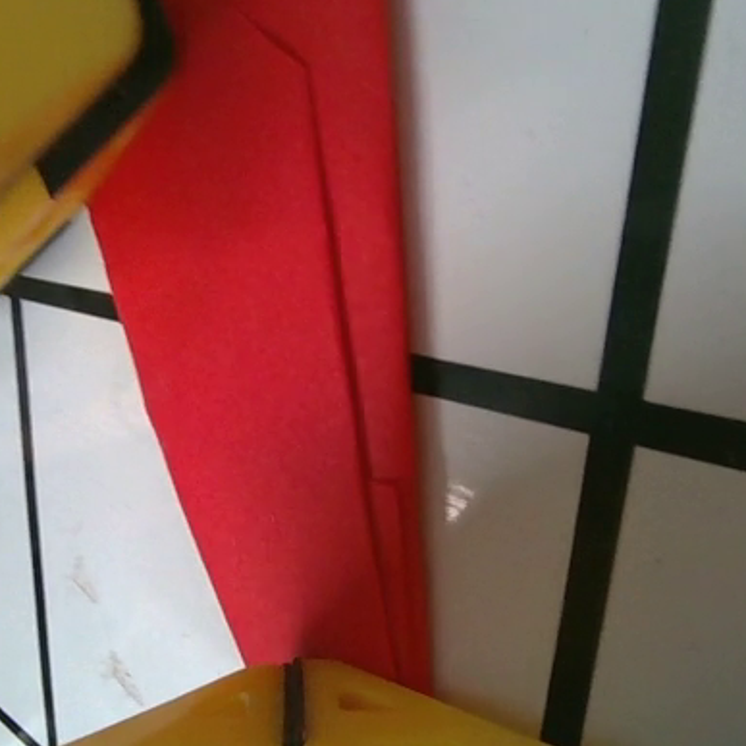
What is the forward (approach-axis) distance from the jaw tips to the red strip located at (280, 299)?
1.4 cm
In the wrist camera image, what side-to-side and up-down translation aligns the tool tip with the red strip located at (280, 299)?
0.2 cm to the left and 4.7 cm up
